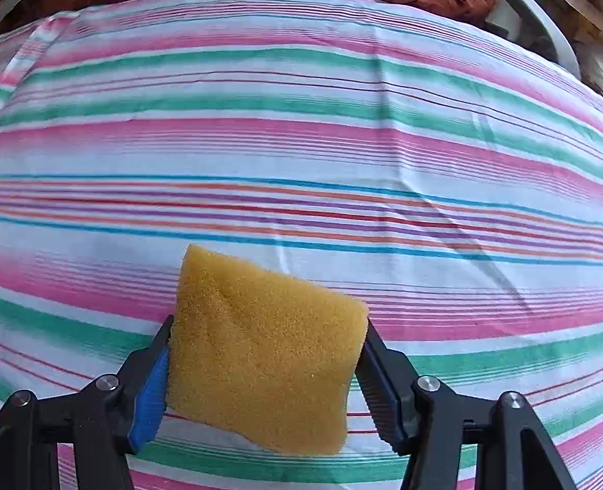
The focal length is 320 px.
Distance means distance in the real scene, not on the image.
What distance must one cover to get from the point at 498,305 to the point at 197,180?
0.163 metres

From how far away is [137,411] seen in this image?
65 millimetres

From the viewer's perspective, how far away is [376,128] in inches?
6.42

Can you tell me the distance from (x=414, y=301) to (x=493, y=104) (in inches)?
6.36

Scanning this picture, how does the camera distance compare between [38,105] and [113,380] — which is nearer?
[113,380]

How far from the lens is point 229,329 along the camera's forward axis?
9.2 cm

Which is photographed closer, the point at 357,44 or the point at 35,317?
the point at 35,317

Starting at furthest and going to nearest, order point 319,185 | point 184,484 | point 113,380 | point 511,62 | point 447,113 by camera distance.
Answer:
point 511,62 → point 447,113 → point 319,185 → point 184,484 → point 113,380

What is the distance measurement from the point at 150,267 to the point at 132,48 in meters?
0.176

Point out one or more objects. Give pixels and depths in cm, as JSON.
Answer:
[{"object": "yellow sponge", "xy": [266, 353], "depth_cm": 9.0}]

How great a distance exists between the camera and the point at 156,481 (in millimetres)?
96

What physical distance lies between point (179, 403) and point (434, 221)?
0.136 metres

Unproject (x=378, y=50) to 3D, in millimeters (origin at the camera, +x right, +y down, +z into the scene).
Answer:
(58, -135, 187)

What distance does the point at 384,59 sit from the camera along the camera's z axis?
0.605ft

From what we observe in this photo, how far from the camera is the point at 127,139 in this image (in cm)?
15.0

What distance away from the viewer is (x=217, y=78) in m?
0.168

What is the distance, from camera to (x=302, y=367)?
89 millimetres

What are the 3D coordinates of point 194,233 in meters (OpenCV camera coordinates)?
(-0.048, -0.005, 0.136)
